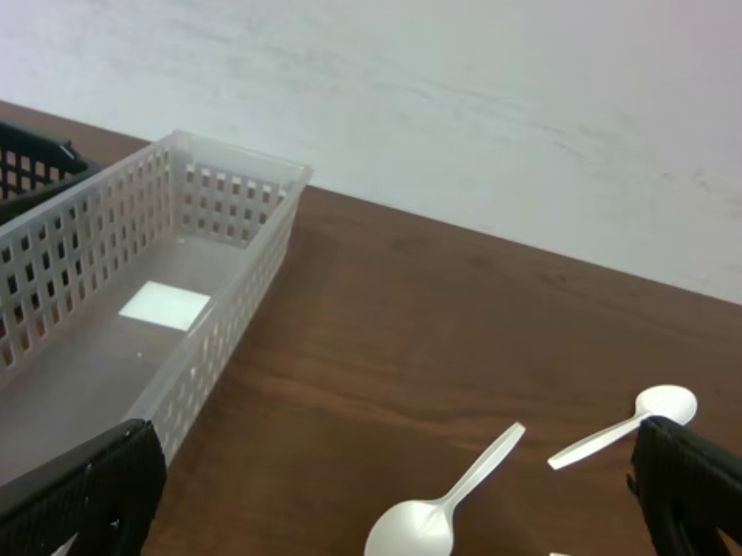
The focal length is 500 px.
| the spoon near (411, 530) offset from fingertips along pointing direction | 11.4 cm. |
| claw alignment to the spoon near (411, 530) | Right by 1.2 cm, then down by 16.2 cm. |
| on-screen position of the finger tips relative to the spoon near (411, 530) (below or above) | Above. |
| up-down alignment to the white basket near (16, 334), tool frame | Down by 7.6 cm. |
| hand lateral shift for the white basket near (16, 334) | Left by 21.2 cm. |
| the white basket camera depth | 28.2 cm. |
